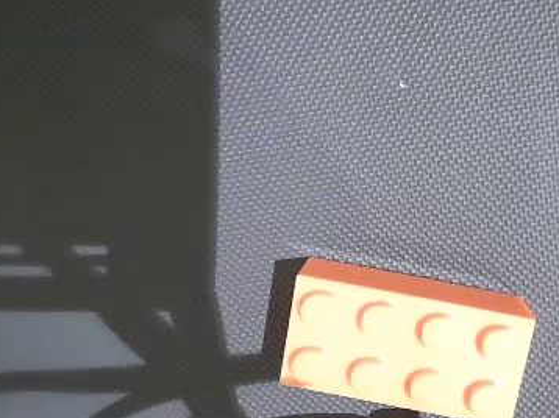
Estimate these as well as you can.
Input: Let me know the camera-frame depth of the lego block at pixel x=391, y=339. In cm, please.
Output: That's 8.2 cm.
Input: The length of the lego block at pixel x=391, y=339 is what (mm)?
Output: Somewhere around 36 mm.
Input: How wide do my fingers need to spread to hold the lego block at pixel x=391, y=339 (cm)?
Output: 2.0 cm or so.
